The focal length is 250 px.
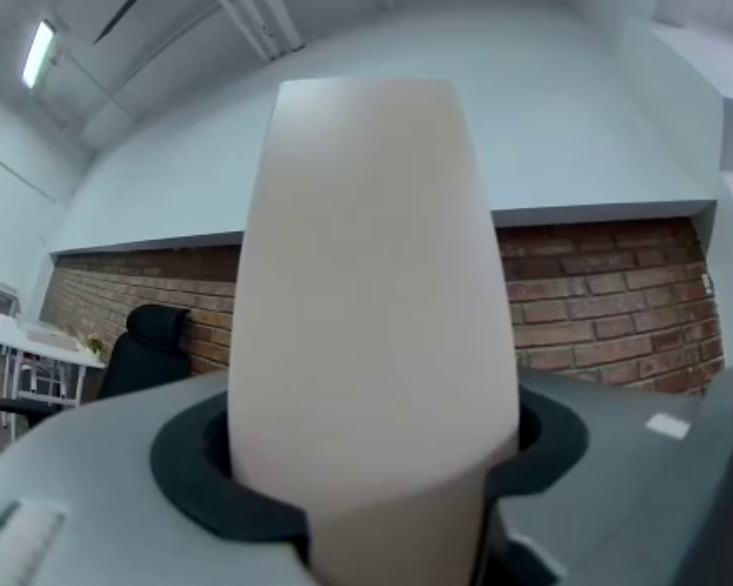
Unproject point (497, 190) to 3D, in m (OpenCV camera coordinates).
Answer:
(0.321, -0.241, 0.528)

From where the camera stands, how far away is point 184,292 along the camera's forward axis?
978 mm

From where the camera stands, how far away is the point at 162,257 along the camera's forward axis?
1.108 m

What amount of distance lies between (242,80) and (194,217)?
113.9cm

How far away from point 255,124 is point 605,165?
1350 millimetres

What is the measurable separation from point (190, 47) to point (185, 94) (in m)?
0.422

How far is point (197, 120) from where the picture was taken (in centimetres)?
120.2

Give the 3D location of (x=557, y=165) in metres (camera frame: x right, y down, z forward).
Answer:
(0.498, -0.310, 0.490)

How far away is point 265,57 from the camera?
1165mm

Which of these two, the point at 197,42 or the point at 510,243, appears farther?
the point at 197,42

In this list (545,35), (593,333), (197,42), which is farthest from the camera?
(197,42)

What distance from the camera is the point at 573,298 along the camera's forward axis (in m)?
0.535

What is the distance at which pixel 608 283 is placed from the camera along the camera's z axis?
19.99 inches

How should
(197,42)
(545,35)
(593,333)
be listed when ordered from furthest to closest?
(197,42), (545,35), (593,333)

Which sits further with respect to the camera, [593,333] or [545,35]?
[545,35]

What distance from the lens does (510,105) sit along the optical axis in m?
0.570

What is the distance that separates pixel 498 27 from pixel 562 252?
118.0cm

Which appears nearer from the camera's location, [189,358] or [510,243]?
[510,243]

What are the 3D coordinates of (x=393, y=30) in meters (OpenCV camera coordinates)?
(0.131, -1.399, 0.889)

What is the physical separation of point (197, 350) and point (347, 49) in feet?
5.252

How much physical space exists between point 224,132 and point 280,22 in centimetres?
89.0

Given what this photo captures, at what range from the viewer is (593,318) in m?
0.509

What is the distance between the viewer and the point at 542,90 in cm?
54.8
